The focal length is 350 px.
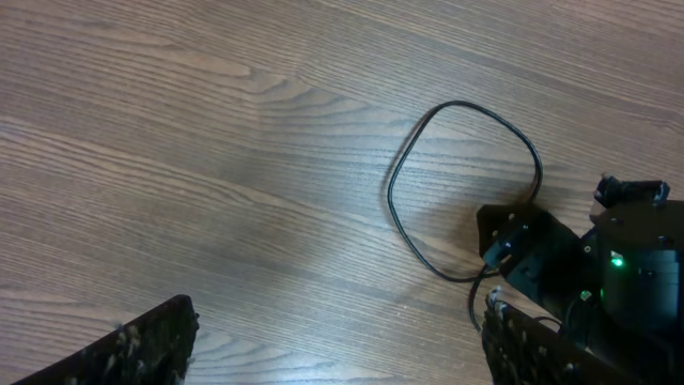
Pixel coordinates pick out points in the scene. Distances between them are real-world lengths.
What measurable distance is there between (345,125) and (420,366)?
28.4 centimetres

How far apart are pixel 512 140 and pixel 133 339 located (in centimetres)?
41.2

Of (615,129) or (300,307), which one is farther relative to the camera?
(615,129)

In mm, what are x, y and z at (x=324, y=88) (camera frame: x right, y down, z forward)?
(-20, -113, 373)

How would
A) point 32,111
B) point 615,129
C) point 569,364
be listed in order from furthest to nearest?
point 615,129 → point 32,111 → point 569,364

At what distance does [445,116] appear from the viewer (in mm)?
386

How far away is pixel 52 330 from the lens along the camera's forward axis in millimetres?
355

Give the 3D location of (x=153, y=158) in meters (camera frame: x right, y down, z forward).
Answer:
(-0.197, -0.036, 0.358)

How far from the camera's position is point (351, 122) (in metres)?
0.377

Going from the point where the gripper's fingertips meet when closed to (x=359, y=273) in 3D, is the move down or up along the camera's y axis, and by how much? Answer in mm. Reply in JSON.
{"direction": "down", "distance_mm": 54}

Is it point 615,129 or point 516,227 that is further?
point 615,129

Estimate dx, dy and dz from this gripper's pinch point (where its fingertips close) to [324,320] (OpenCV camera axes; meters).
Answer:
(-0.020, 0.106, 0.286)

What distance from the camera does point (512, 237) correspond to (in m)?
0.295

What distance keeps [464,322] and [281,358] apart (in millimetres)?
210

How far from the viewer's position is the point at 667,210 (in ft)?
0.655

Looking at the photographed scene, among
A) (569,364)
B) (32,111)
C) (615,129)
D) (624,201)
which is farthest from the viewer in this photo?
(615,129)

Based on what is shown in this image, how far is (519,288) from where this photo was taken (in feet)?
0.964

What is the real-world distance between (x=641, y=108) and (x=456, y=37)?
24.1 centimetres

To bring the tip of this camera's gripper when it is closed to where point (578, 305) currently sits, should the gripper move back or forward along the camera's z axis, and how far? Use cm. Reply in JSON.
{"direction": "forward", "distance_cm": 15.2}

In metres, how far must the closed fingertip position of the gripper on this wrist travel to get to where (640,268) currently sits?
0.181

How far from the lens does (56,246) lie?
35.2cm

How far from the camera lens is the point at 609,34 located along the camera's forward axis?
402mm

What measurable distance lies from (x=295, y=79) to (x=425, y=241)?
8.93 inches

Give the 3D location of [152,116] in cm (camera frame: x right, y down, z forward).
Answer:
(-19.7, -8.0, 35.6)

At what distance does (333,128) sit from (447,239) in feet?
0.579

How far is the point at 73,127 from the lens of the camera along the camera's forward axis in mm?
349

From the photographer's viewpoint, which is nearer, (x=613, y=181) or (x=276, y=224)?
(x=613, y=181)
